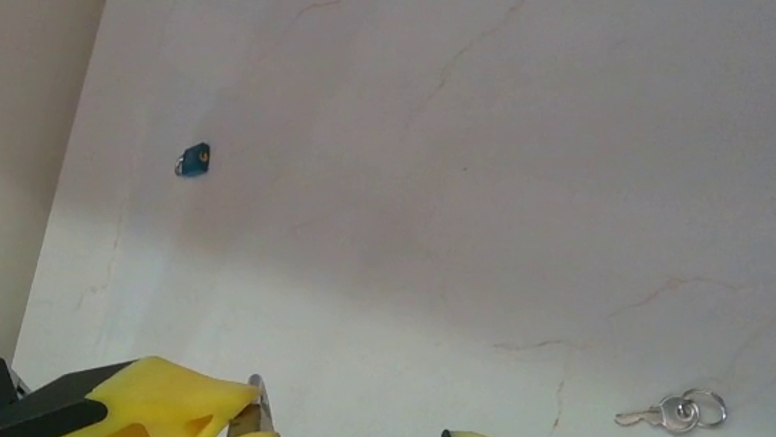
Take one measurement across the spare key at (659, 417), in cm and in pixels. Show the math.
Real size: about 3.7 cm
Endpoints: (623, 426), (723, 403)
Apparent size = sqrt((723 - 623)^2 + (426 - 403)^2) = 103 px
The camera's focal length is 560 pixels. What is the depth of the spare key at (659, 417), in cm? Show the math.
Depth = focal length * real size / apparent size = 560 * 3.7 / 103 = 20.1 cm
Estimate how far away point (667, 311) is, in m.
0.222
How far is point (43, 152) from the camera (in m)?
0.721
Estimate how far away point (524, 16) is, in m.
0.290
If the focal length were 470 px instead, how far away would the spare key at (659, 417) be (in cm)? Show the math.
Depth = focal length * real size / apparent size = 470 * 3.7 / 103 = 16.9 cm
